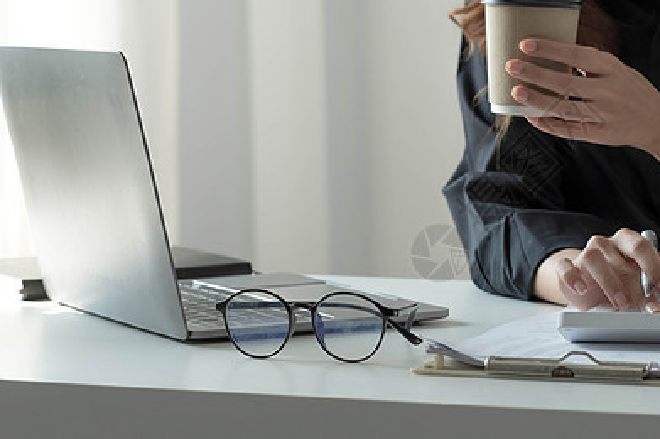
the eyeglasses at column 326, row 316 size along longest axis - 0.14 meters
camera-to-eyeglasses at column 326, row 316 distance - 1.52 meters
the paper coffee cup at column 520, row 24 camera distance - 1.56 meters
depth reading for the clipboard at column 601, row 367 - 1.34 meters
